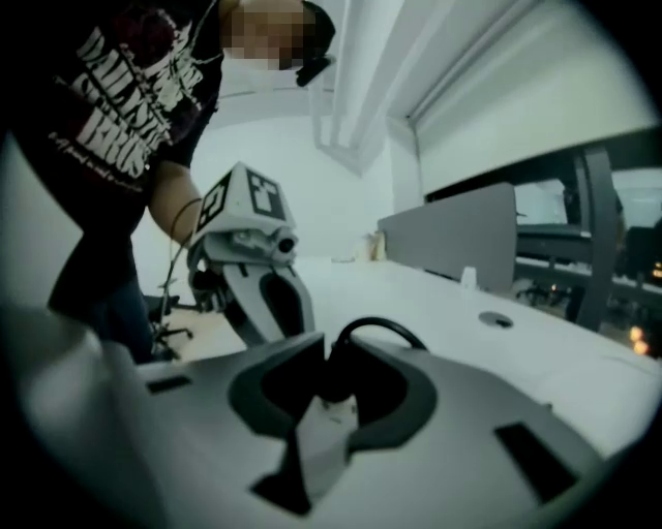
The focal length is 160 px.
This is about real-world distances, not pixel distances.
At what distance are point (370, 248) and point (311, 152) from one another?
145.4cm

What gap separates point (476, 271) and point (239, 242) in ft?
1.55

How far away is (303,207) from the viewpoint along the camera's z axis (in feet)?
5.38

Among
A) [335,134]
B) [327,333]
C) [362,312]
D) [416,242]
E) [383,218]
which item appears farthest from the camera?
[335,134]

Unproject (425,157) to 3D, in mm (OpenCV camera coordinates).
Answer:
(574, -655, 798)

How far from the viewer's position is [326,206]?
1654 millimetres

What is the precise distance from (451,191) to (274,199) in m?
0.99

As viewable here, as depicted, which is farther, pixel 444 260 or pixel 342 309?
pixel 444 260

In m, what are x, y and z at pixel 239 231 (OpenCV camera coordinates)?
(-0.082, -0.025, 0.121)

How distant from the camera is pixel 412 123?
818mm

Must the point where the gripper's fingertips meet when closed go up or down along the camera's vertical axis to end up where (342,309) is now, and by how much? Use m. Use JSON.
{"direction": "down", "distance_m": 0.041}

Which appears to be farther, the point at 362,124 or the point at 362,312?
the point at 362,124

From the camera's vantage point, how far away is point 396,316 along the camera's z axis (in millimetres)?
251

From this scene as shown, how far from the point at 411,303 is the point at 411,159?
1013 millimetres

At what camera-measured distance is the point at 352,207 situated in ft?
5.47

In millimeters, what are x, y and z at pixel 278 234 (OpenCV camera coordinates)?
(-56, -27, 149)

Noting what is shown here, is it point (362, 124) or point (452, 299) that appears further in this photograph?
point (362, 124)

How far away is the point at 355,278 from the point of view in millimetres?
522

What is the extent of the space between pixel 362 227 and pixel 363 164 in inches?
26.55

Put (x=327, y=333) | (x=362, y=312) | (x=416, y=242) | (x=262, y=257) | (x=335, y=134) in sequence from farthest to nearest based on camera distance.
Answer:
(x=335, y=134) > (x=416, y=242) > (x=362, y=312) > (x=327, y=333) > (x=262, y=257)

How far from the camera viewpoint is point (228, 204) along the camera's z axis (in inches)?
3.85

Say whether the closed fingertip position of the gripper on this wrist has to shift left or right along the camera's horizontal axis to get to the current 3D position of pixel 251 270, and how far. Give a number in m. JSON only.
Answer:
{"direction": "left", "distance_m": 0.067}

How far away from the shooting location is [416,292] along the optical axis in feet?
1.15

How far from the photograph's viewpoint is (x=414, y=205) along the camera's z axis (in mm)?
911

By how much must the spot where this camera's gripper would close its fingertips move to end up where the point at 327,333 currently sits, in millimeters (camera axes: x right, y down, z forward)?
(-4, 53, 110)

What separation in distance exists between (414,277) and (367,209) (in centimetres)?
110.5

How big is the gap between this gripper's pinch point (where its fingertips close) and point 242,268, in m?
0.09
